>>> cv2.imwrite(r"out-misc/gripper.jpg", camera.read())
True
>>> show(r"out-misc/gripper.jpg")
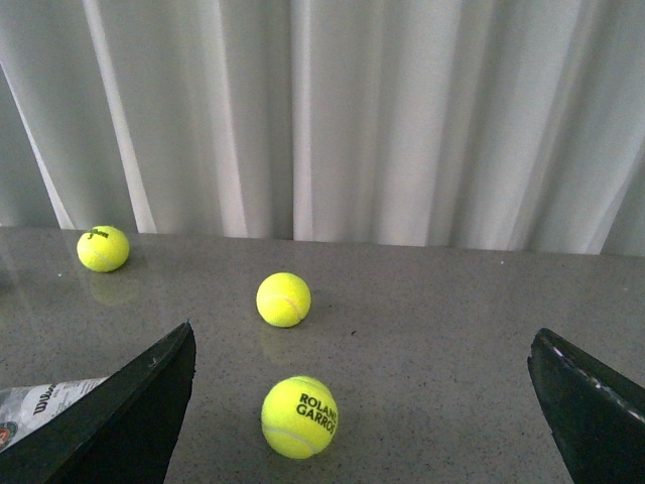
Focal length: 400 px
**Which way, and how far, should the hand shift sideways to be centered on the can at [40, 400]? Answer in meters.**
left: 0.244 meters

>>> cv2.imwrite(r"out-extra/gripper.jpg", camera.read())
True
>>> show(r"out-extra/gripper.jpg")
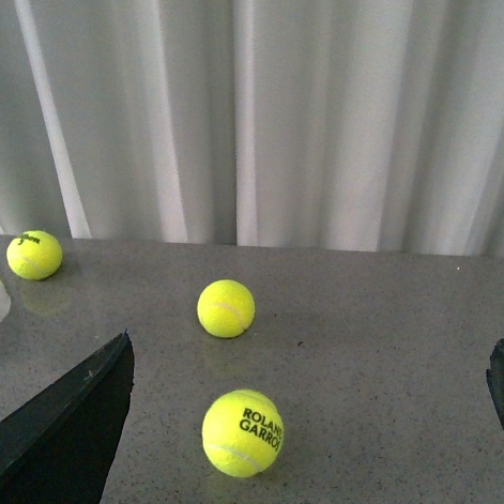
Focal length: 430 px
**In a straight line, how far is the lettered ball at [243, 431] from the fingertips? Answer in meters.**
around 0.247 meters

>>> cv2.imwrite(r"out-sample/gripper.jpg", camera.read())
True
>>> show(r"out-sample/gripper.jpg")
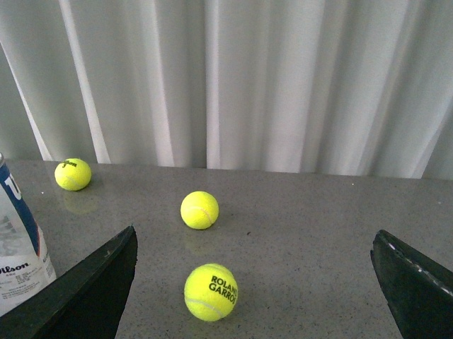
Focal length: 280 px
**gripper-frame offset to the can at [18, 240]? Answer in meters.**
left: 0.223 meters; down: 0.134 meters; forward: 0.137 meters

